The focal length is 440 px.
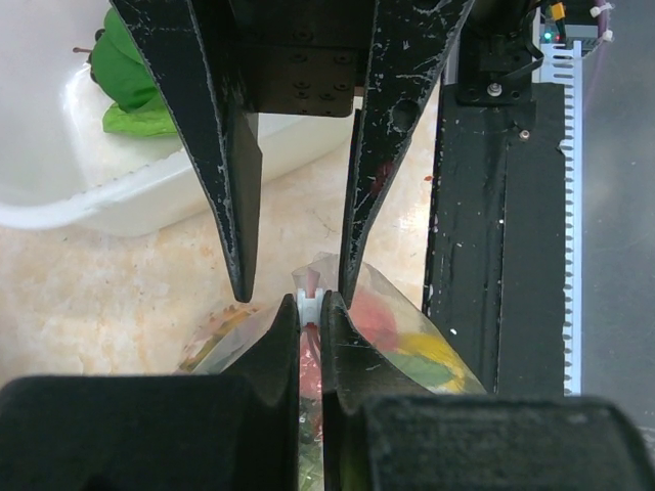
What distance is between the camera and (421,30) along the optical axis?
10.1 centimetres

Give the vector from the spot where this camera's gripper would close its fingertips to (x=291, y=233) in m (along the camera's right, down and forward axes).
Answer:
(-0.031, -0.031, 0.274)

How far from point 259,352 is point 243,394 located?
0.060 meters

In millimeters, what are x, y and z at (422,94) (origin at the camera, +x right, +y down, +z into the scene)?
(24, -39, 115)

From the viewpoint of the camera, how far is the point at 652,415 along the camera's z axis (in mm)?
358

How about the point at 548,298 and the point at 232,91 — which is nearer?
the point at 232,91

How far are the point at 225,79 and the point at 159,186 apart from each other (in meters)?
0.183

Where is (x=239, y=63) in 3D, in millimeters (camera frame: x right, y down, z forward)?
(-29, -60, 144)

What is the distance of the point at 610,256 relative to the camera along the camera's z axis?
0.390 m

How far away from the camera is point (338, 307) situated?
5.11 inches

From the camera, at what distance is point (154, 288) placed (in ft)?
1.383

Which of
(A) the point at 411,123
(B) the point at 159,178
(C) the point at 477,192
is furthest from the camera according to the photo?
(C) the point at 477,192

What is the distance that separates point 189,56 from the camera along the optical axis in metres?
0.111

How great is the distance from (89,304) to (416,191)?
33.5cm

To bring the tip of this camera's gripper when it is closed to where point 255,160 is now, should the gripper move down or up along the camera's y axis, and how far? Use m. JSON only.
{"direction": "up", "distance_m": 0.052}

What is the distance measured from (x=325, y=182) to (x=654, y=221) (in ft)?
0.968

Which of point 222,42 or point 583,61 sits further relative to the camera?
point 583,61

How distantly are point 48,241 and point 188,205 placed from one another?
6.95 inches

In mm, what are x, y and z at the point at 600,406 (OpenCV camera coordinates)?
(21, 12, 34)

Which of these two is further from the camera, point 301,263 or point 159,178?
point 301,263

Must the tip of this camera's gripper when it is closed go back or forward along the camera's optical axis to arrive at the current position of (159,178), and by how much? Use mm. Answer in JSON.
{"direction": "forward", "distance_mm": 136}

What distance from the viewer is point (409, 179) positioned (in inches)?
16.80

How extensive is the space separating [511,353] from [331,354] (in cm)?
33.1

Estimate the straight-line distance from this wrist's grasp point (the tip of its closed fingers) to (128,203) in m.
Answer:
0.200

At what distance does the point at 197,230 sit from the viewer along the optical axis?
0.432 metres

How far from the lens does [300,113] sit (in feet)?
0.581

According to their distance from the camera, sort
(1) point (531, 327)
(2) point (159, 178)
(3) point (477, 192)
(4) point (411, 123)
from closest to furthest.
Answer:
(4) point (411, 123) < (2) point (159, 178) < (1) point (531, 327) < (3) point (477, 192)
